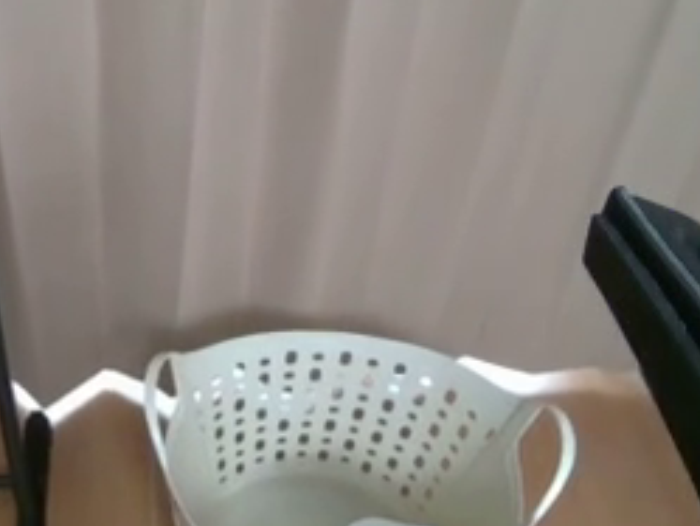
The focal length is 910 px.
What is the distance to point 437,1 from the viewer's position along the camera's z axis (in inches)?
41.75

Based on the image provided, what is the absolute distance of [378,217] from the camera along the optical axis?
129.1 centimetres

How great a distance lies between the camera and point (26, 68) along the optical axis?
994 millimetres

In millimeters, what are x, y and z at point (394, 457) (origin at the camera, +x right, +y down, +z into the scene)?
(59, 272, 1300)

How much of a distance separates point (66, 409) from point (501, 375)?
28.79 inches

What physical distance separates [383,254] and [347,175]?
0.554 feet

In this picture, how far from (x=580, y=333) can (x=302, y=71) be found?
2.394ft

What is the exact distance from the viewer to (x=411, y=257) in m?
1.364

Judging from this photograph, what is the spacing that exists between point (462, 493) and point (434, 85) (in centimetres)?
52.2

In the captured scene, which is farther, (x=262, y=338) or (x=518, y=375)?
(x=518, y=375)

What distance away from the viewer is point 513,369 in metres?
1.611

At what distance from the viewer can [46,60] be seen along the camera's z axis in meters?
0.998

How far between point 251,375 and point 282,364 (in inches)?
1.71

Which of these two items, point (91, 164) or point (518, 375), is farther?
point (518, 375)

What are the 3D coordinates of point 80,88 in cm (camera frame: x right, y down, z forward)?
(-31.9, -20.7, 104.3)

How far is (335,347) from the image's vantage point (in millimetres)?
1195

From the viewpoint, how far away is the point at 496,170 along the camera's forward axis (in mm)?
1276

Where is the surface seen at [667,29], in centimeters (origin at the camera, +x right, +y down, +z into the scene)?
(37.0, -27.7, 115.2)

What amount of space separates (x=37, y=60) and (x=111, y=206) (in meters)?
0.243

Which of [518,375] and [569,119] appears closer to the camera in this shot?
[569,119]

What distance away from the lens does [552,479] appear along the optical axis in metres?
1.058
